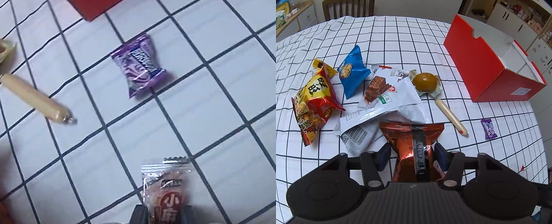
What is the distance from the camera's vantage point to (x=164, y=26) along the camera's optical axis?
205 millimetres

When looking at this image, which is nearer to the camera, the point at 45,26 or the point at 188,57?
the point at 188,57

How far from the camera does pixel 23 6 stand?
26.8 cm

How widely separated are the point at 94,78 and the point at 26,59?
0.242 feet

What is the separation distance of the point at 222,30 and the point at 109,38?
0.266ft

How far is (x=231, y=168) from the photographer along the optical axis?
162 mm

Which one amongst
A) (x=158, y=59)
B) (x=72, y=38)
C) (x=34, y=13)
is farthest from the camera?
(x=34, y=13)

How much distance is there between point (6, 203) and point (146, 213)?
132mm

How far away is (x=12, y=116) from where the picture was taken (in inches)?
9.03

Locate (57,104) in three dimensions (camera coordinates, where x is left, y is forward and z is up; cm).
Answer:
(5.7, 20.9, 0.6)

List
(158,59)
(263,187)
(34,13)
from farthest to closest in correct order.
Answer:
(34,13) > (158,59) > (263,187)

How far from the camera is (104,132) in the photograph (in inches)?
7.70

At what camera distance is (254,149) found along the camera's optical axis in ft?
0.527

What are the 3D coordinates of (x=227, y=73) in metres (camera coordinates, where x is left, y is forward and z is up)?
(-0.054, 0.179, 0.025)

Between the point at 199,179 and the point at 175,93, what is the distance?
5.5 cm

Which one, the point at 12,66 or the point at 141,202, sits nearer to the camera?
the point at 141,202

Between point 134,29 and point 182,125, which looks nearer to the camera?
point 182,125

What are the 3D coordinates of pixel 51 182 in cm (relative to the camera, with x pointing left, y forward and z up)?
(6.1, 19.9, -4.8)

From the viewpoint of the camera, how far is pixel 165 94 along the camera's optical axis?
18.9 cm

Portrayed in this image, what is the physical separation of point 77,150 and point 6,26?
0.159 metres

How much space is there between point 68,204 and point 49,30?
0.143 m

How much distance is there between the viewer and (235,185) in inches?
6.24

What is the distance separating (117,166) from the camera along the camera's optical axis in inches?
7.32
